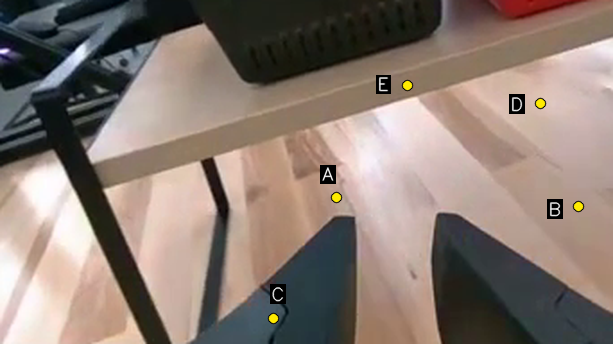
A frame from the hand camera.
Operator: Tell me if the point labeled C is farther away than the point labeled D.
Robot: no
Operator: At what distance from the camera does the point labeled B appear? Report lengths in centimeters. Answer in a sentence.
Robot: The range from the camera to the point labeled B is 35 cm.
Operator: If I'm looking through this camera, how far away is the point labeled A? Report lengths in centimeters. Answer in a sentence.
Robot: The estimated depth of the point labeled A from the camera is 45 cm.
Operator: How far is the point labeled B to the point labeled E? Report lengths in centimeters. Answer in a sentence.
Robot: The point labeled B and the point labeled E sit about 19 cm from each other.
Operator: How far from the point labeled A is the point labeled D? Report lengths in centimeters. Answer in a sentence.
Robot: The 3D distance between the point labeled D and the point labeled A comes to 19 cm.
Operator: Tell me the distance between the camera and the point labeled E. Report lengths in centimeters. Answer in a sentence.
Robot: The z-distance from the camera to the point labeled E is 23 cm.
